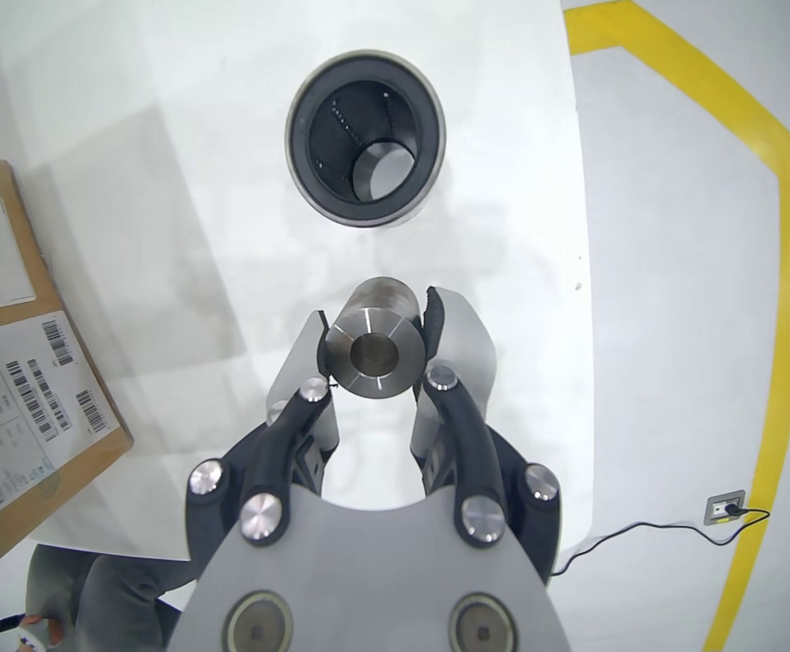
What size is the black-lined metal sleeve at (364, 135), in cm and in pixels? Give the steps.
Physical span: about 5.0 cm
Opposite edges: (350, 225), (379, 51)
Span in pixels = sqrt((379 - 350)^2 + (225 - 51)^2) = 176 px
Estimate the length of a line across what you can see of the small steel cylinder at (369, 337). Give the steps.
Physical span: about 3.4 cm
Opposite edges: (326, 340), (420, 335)
Span in pixels = sqrt((420 - 326)^2 + (340 - 335)^2) = 94 px
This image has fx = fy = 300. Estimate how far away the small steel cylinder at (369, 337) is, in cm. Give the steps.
Distance from the camera = focal length * physical span / span in pixels = 300 * 3.4 / 94 = 10.9 cm
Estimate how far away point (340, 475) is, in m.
0.219
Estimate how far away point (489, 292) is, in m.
0.164
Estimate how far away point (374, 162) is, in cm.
15.6
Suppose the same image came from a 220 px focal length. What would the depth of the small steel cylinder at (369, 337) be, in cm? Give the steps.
Distance from the camera = focal length * physical span / span in pixels = 220 * 3.4 / 94 = 8.0 cm
